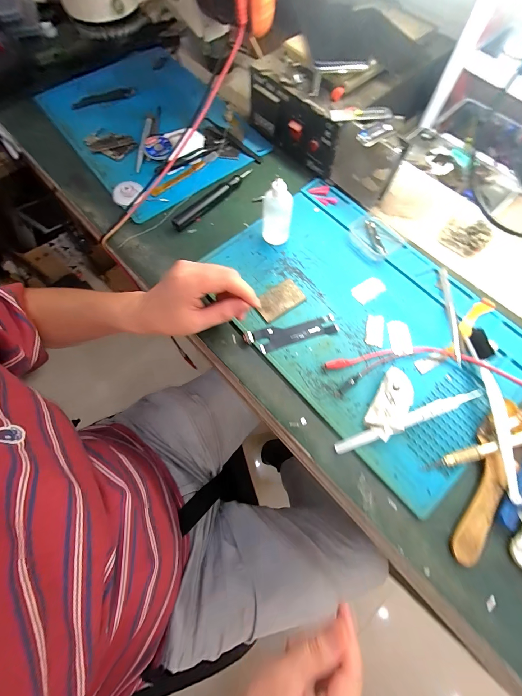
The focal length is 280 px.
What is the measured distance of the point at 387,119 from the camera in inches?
13.13

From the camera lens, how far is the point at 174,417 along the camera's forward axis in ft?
1.652

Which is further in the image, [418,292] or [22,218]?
[22,218]

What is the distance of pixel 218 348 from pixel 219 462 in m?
0.322

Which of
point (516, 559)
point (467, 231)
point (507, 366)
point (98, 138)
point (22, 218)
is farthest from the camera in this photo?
point (22, 218)

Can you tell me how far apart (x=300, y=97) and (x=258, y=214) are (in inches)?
5.66

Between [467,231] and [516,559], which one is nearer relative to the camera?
[516,559]

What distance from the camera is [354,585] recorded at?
0.439 metres

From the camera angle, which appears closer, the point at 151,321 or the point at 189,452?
the point at 151,321

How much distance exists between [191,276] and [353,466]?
24.8 centimetres

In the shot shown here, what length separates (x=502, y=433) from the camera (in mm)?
284

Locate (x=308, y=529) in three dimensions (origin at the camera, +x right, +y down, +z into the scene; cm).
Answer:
(8.4, 31.8, 49.5)

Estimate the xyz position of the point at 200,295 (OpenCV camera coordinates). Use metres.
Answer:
(-0.060, -0.052, 0.279)

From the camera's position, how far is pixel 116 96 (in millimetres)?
474

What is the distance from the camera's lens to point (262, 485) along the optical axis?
97.6 centimetres

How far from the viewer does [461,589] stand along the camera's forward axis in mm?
250

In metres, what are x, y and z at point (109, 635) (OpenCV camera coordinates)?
(-0.148, 0.281, 0.275)

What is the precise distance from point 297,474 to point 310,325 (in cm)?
51.8

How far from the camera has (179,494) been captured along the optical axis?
446 mm

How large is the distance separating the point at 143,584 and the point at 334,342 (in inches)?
13.90

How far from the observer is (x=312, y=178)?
0.415 m

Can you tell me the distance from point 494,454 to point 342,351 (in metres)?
0.177

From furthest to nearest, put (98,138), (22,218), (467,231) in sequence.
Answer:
(22,218) > (98,138) > (467,231)
